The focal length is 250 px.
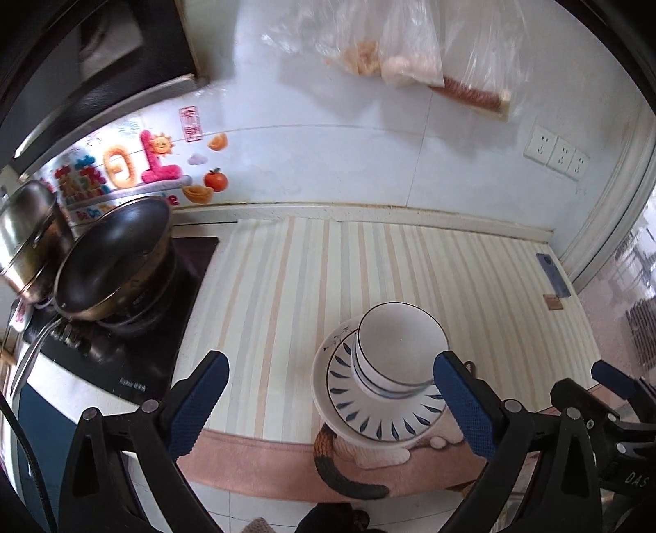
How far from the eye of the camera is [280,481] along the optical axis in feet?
0.84

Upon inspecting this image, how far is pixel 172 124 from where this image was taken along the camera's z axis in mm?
372

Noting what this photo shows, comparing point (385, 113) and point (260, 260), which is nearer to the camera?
point (385, 113)

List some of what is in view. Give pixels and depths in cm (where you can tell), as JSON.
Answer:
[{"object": "phone", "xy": [554, 275]}, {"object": "dark wok", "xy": [115, 263], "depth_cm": 39.5}, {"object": "steel pot", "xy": [29, 242]}, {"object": "wider white plate", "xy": [322, 394], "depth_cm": 30.3}]

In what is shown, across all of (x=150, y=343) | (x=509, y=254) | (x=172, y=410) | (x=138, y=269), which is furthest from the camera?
(x=509, y=254)

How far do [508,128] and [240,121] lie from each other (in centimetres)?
55.0

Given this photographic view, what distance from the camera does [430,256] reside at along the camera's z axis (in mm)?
523

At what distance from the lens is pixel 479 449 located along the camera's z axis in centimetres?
6.5

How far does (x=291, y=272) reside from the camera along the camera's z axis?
18.96 inches

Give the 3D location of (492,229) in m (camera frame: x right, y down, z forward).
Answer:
(0.446, -0.135, 0.577)

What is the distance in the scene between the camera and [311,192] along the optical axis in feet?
1.76

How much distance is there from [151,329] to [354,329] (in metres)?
0.37

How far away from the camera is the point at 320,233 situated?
0.55 metres

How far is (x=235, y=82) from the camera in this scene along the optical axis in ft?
1.06

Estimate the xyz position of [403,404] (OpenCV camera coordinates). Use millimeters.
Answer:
(104, 176, 312)

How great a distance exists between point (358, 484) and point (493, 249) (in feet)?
1.98

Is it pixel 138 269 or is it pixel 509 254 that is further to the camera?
pixel 509 254

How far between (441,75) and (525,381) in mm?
528
